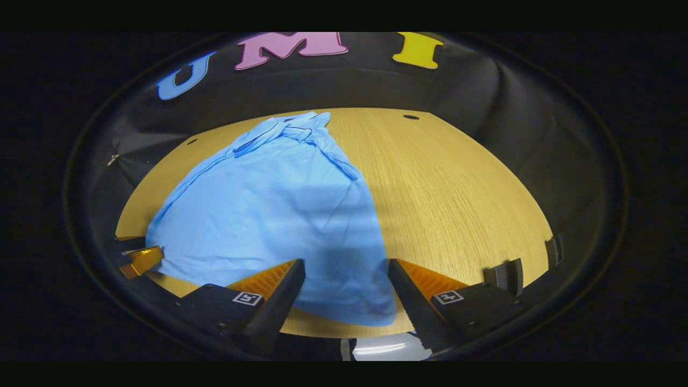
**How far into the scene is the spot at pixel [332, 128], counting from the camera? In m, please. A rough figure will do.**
0.36

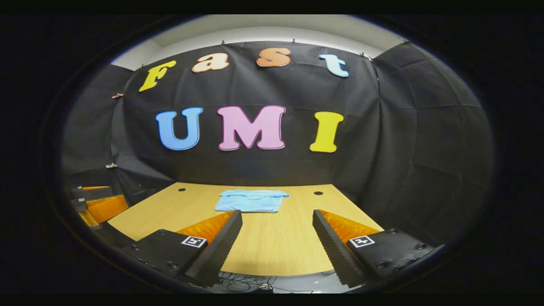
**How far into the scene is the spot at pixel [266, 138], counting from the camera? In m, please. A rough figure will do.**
0.77

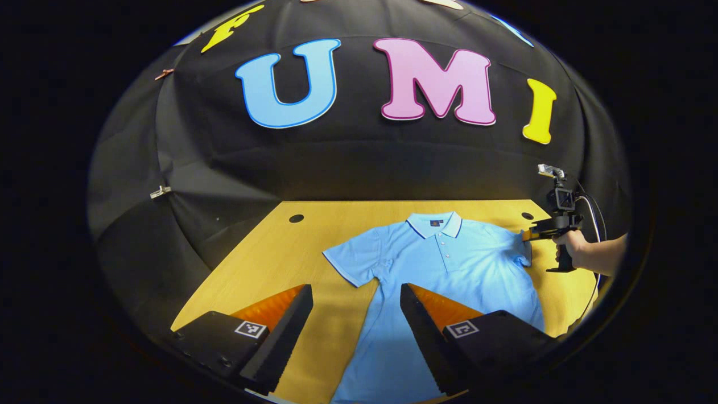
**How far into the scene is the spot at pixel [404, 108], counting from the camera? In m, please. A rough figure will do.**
0.41

